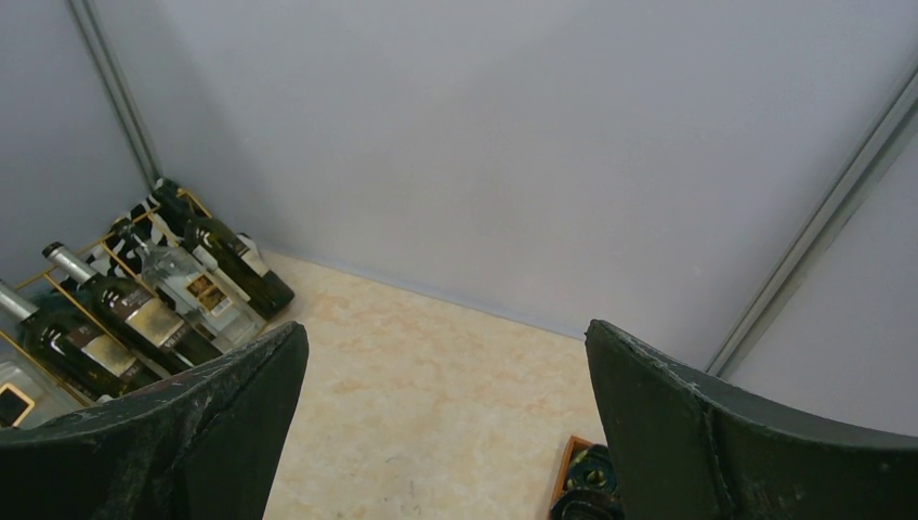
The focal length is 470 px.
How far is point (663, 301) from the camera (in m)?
0.809
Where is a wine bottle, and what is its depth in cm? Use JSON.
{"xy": [151, 329], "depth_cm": 69.6}
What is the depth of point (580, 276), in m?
0.833
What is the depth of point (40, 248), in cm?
85.6
